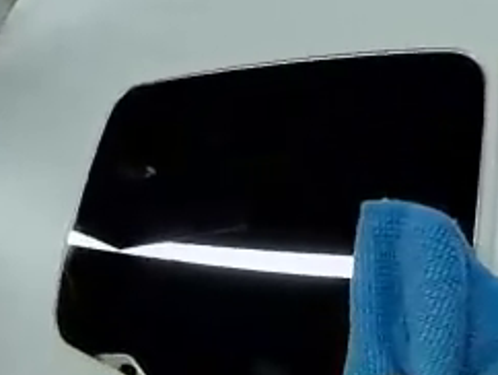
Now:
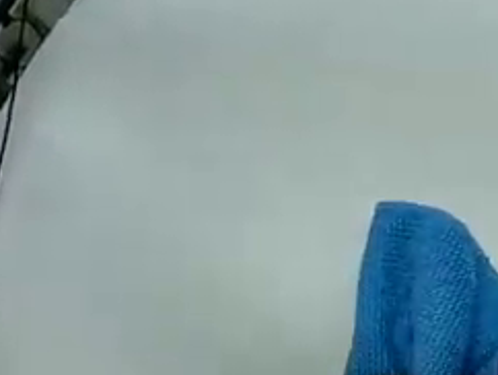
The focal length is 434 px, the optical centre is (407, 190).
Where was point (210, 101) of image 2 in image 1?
[55, 71]
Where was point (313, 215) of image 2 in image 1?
[91, 91]
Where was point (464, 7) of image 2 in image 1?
out of view
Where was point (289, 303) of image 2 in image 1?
[78, 135]
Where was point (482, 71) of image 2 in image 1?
out of view
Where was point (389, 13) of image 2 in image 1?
out of view
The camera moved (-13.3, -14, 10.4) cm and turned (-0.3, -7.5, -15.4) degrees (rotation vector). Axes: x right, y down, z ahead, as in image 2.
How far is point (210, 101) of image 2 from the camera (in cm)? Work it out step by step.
In image 1: (55, 71)
Lens distortion: too large to triangulate
Estimated depth ≈ 22.7 cm
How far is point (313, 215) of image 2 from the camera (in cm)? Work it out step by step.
In image 1: (91, 91)
Lens distortion: too large to triangulate
Estimated depth ≈ 17.6 cm
